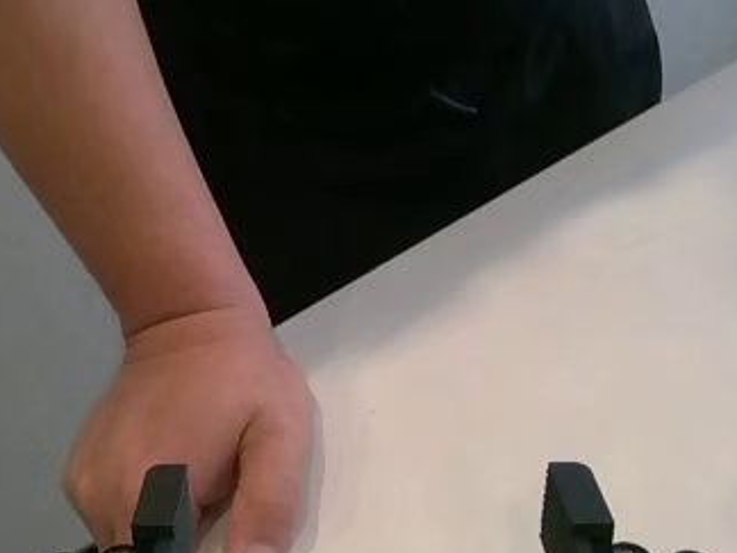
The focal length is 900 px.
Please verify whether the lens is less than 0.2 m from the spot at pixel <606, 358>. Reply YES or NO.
NO.
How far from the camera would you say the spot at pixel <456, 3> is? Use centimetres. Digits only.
56.4
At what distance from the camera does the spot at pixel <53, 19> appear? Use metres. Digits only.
0.313
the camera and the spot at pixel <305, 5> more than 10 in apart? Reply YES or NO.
YES.
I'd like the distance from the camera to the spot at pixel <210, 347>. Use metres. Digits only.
0.317
